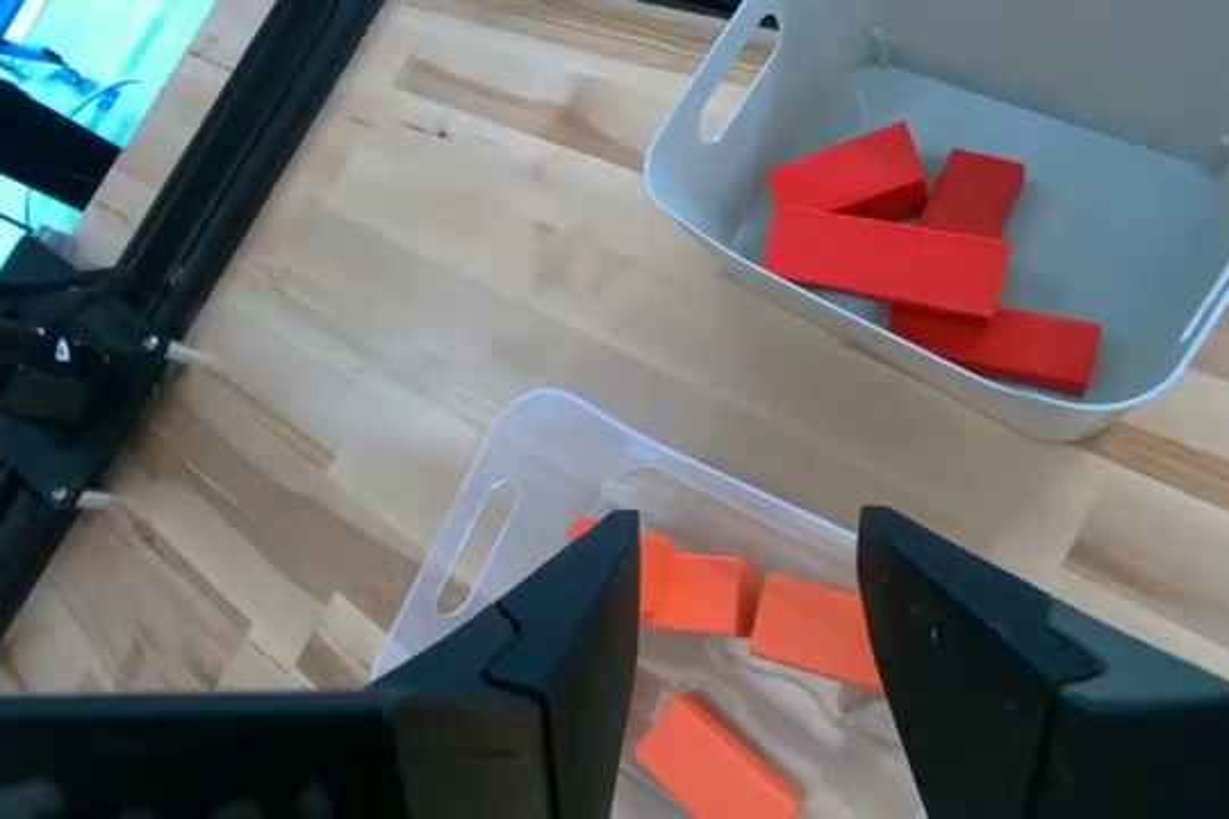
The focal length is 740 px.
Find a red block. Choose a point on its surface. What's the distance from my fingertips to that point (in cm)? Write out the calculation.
Where the fingertips would meet: pixel (758, 538), depth ~ 10.9 cm
Red block: pixel (909, 265), depth ~ 28.3 cm
Ahead = object depth - fingertip depth = 28.3 - 10.9 = 17.4 cm
Right of the fingertips ~ 7.5 cm
Down from the fingertips ~ -7.5 cm
Straight-line distance = sqrt(ahead**2 + right**2 + down**2) = sqrt(17.4**2 + 7.5**2 + (-7.5)**2) = 20.4 cm
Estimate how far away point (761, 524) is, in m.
0.318
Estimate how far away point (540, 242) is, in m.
0.403
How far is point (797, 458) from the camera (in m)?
0.320
